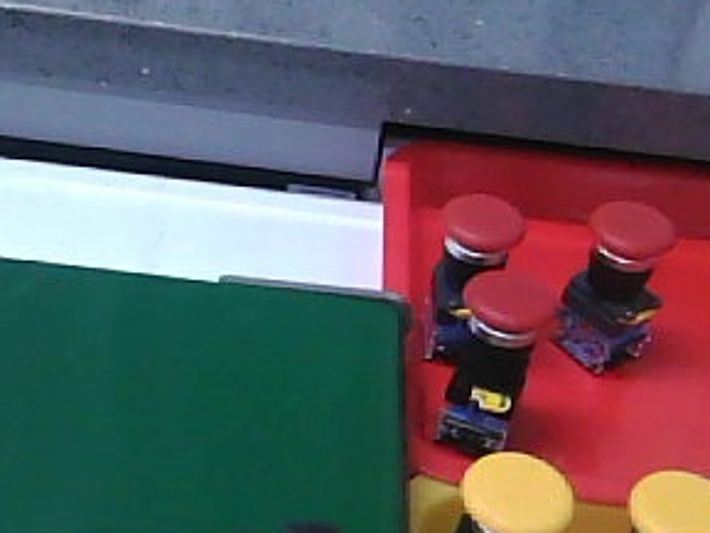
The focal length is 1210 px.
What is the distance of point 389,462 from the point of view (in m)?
0.43

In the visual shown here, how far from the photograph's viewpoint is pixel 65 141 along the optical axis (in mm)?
667

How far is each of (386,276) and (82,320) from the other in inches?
6.56

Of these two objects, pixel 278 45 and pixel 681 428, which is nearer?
pixel 681 428

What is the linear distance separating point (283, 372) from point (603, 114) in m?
0.26

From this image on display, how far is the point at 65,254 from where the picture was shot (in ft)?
1.99

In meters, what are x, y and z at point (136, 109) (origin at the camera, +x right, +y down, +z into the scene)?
(-0.118, -0.085, 0.651)

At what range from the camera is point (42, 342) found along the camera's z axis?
0.45 metres

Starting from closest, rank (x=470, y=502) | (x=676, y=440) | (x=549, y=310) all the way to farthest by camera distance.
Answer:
(x=470, y=502) < (x=549, y=310) < (x=676, y=440)

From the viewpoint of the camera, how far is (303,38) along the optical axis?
2.020 feet

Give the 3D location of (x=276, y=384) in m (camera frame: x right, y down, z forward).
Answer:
(-0.029, 0.044, 0.451)

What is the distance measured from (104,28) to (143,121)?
0.06m

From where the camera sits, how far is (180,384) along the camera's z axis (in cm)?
44.3

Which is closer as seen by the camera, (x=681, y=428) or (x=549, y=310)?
(x=549, y=310)

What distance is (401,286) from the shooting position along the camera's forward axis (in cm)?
56.9

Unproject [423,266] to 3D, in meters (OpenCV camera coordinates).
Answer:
(0.035, 0.000, 0.620)

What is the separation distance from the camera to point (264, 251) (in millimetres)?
631

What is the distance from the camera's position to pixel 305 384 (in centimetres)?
45.3

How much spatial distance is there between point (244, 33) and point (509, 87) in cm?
13.7

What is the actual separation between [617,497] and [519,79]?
232 millimetres

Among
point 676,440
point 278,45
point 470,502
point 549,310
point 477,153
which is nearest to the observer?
point 470,502

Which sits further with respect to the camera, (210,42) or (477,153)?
(477,153)

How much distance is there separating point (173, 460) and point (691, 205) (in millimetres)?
365
